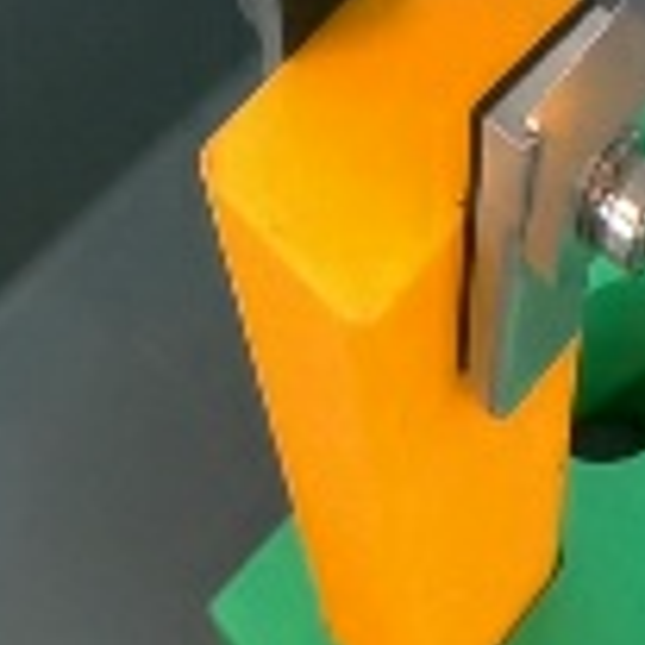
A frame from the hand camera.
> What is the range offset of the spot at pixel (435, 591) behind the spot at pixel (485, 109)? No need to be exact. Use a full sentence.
The spot at pixel (435, 591) is more remote from the camera than the spot at pixel (485, 109) by 5 centimetres.
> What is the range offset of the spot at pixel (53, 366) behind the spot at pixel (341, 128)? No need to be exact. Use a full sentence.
The spot at pixel (53, 366) is more remote from the camera than the spot at pixel (341, 128) by 20 centimetres.
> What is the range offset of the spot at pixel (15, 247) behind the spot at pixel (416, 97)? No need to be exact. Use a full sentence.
The spot at pixel (15, 247) is more remote from the camera than the spot at pixel (416, 97) by 22 centimetres.
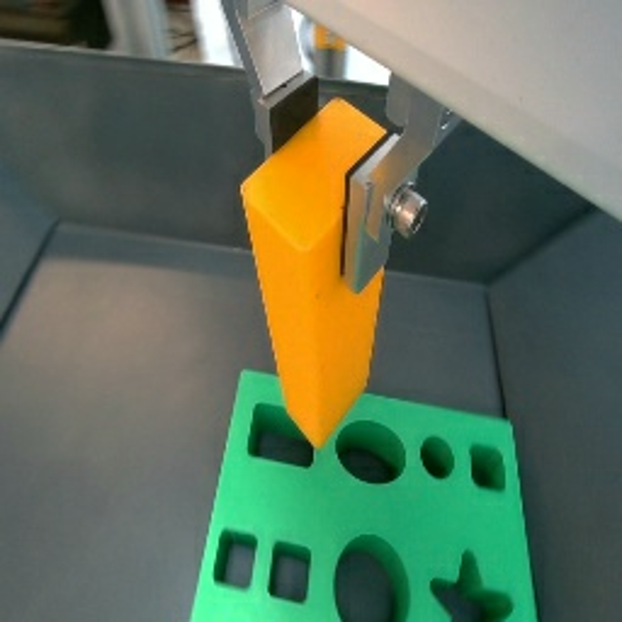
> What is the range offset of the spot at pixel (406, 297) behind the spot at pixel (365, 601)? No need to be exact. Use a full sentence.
The spot at pixel (406, 297) is more remote from the camera than the spot at pixel (365, 601) by 13 centimetres.
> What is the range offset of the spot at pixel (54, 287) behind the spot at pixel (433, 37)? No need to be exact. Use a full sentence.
The spot at pixel (54, 287) is more remote from the camera than the spot at pixel (433, 37) by 35 centimetres.
